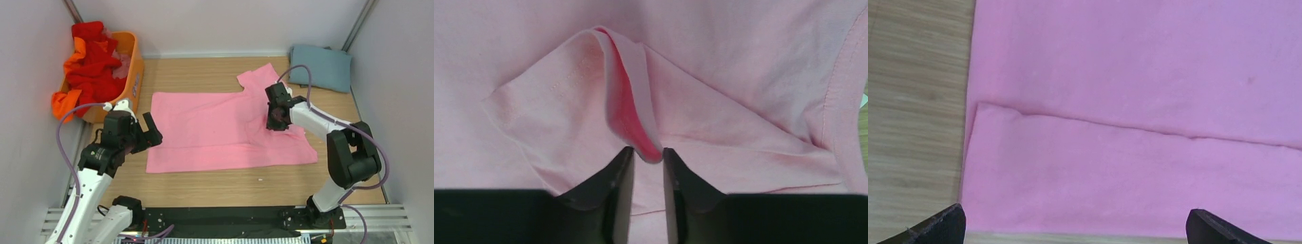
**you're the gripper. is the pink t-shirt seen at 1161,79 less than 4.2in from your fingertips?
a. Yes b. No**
b

